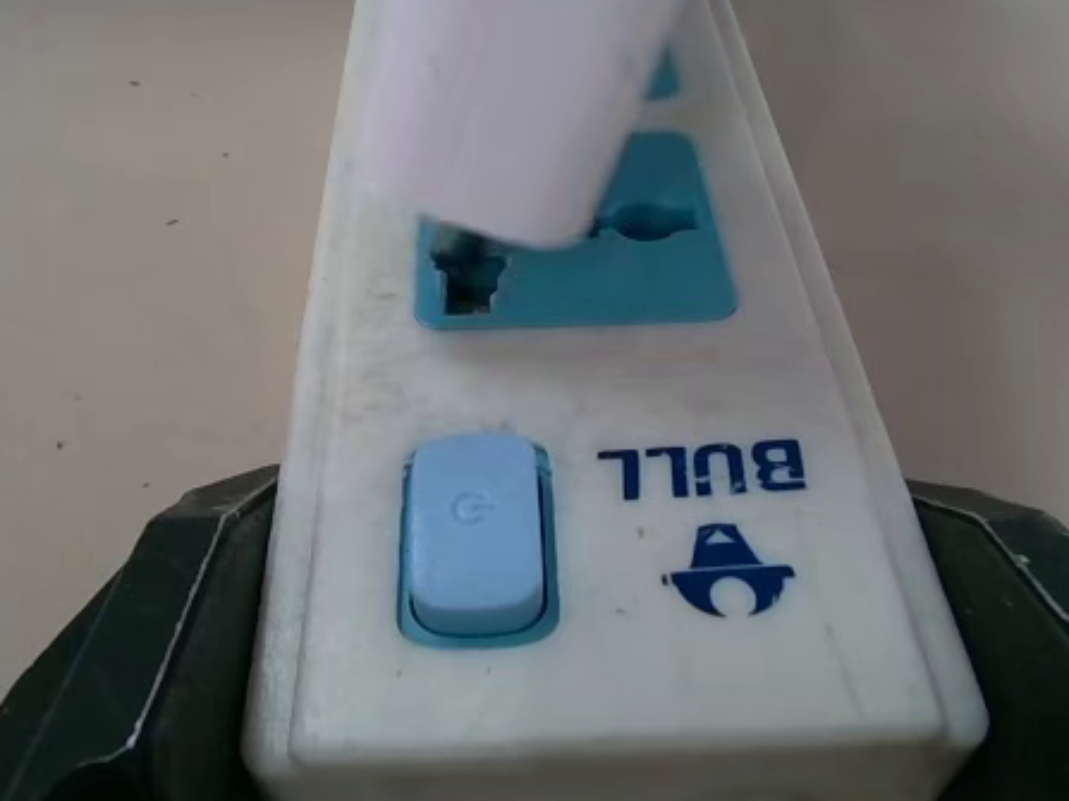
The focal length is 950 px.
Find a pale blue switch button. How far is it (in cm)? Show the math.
Pixel: (472, 536)
Opposite edges: (477, 433), (477, 644)
Size in the image = 644 - 433 = 211 px
Actual size ≈ 1.8 cm
Depth = focal length · actual size / size in the image = 950 · 1.8 / 211 = 8.1 cm
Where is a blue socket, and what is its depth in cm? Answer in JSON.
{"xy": [579, 261], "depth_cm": 9.7}
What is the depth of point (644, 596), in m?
0.07
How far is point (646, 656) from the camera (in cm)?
7.2
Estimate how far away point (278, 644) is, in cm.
7.2
